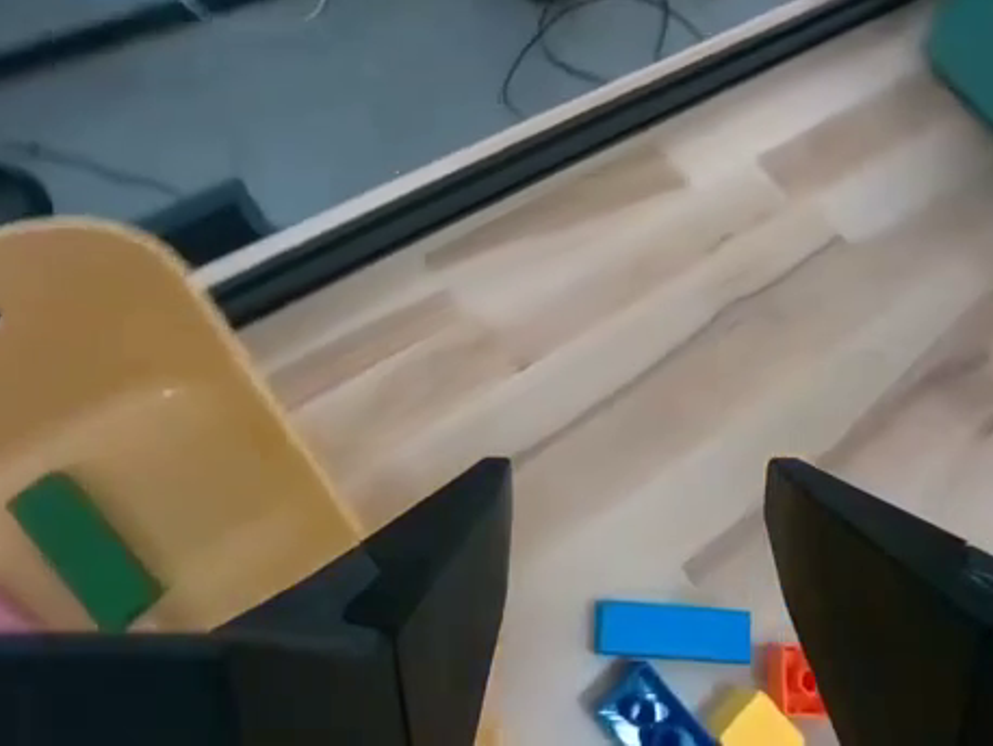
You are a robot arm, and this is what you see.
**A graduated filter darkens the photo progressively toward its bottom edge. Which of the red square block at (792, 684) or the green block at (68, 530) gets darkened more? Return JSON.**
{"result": "the red square block"}

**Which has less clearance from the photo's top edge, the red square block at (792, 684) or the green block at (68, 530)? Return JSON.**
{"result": "the green block"}

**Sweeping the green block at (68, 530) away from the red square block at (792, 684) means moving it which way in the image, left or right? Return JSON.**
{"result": "left"}

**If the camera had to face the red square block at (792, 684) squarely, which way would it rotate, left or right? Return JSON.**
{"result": "right"}

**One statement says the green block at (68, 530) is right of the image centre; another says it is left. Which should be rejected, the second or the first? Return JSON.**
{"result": "the first"}

